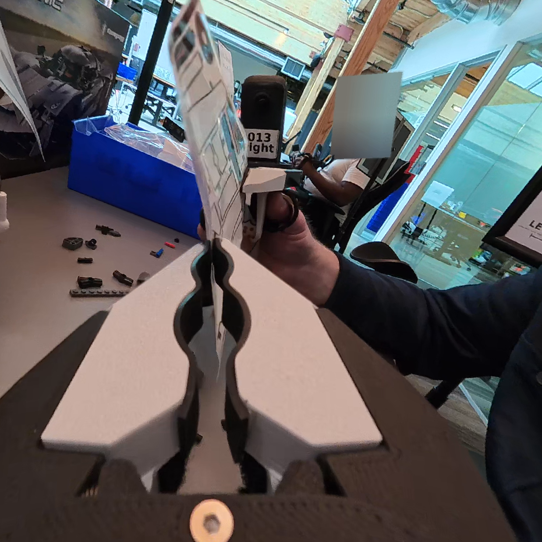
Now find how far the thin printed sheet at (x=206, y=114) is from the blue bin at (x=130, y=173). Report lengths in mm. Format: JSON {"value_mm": 442}
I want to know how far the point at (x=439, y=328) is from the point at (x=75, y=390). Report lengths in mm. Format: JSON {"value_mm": 509}
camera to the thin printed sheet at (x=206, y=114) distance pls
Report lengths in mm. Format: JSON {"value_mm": 135}
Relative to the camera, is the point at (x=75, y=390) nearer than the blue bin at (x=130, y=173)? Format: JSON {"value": true}
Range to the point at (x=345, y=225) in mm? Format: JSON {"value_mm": 1926}
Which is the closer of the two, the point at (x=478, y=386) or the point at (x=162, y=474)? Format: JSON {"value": "point at (x=162, y=474)"}
